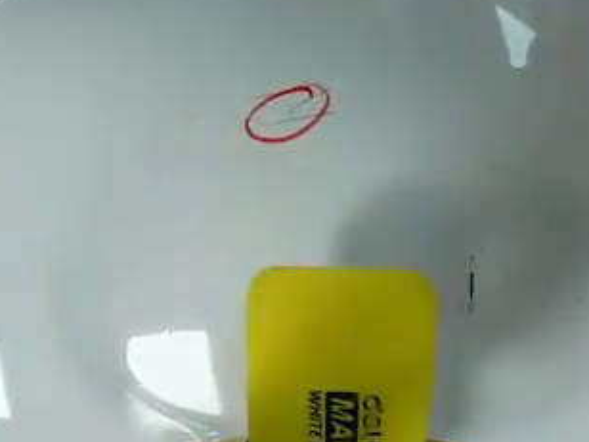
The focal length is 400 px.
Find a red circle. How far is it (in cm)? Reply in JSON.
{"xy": [285, 113], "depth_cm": 16.2}
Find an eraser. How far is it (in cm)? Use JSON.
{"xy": [343, 435], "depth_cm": 9.0}
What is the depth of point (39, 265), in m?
0.169
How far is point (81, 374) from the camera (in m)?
0.172
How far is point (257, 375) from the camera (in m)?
0.092
